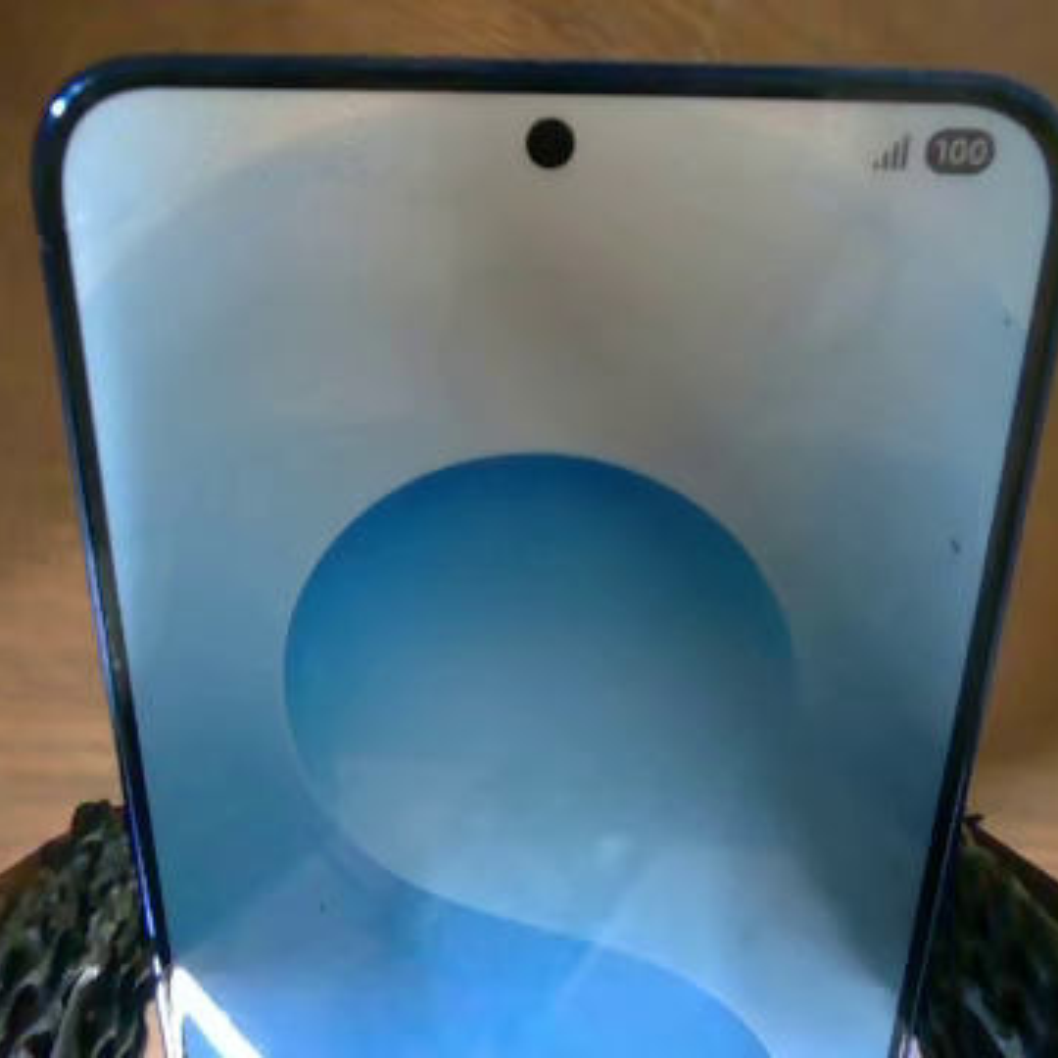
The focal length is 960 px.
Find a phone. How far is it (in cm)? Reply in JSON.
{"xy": [559, 342], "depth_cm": 7.3}
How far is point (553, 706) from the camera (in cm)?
8.5
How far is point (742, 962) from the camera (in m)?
0.09
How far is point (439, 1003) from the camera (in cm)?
9.4
